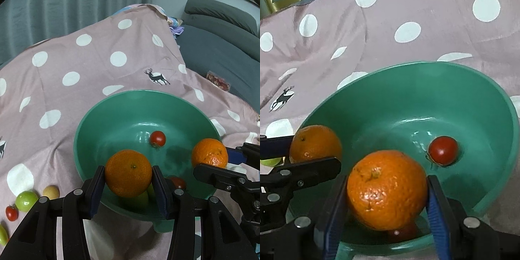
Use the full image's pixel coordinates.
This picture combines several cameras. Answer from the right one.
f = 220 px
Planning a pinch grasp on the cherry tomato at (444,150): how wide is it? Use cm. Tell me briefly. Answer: Maybe 3.2cm.
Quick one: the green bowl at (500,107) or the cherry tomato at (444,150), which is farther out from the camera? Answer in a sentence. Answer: The cherry tomato is further away.
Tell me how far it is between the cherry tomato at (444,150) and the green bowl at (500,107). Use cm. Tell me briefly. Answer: approx 7.2cm
